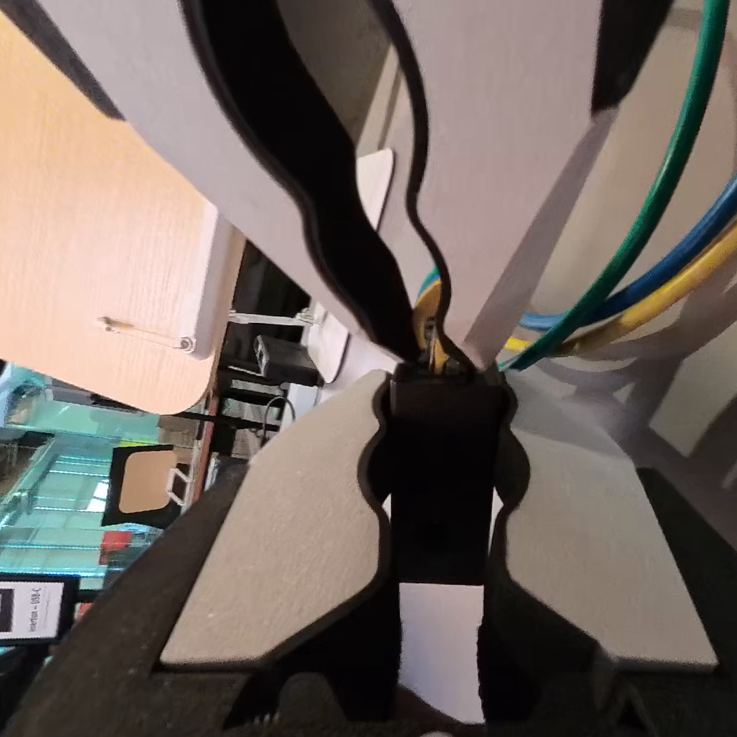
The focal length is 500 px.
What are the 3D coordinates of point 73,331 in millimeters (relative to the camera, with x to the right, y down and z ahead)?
(-247, -27, 487)

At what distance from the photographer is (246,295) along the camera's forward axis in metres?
1.893

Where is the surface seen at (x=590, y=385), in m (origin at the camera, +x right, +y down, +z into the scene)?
(0.083, 0.007, 0.176)

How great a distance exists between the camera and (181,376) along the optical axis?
466 mm

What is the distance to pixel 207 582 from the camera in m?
0.073

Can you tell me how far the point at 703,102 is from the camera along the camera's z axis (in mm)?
122

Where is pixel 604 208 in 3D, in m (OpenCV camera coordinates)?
(0.094, -0.062, 0.191)

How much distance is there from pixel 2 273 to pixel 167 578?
514mm

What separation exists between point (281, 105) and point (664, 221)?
14.0 centimetres

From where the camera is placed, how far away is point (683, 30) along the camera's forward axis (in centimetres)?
17.2

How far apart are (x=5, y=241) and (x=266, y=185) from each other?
0.505 meters

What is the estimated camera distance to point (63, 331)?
1.605 ft

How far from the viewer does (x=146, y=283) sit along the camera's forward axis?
463mm

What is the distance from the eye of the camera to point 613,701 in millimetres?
55

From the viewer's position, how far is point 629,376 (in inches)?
6.27
